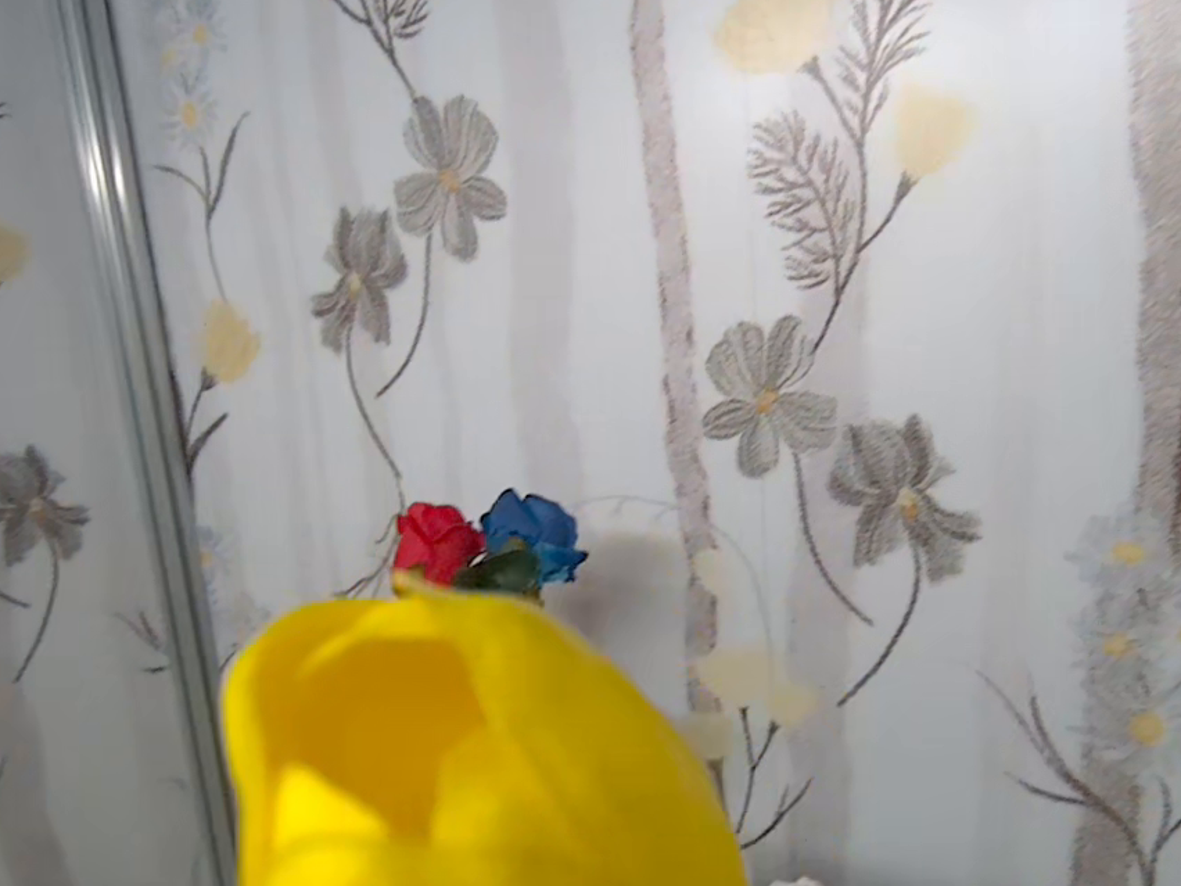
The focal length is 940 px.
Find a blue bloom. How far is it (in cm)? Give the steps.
Pixel: (534, 524)
Edges: (490, 508), (581, 561)
Apparent size = sqrt((581 - 490)**2 + (561 - 508)**2) = 105 px
Actual size ~ 6.4 cm
Distance from the camera = focal length * actual size / apparent size = 940 * 6.4 / 105 = 57.3 cm
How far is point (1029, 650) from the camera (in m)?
0.577
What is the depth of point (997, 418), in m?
0.561
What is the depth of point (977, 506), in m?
0.577
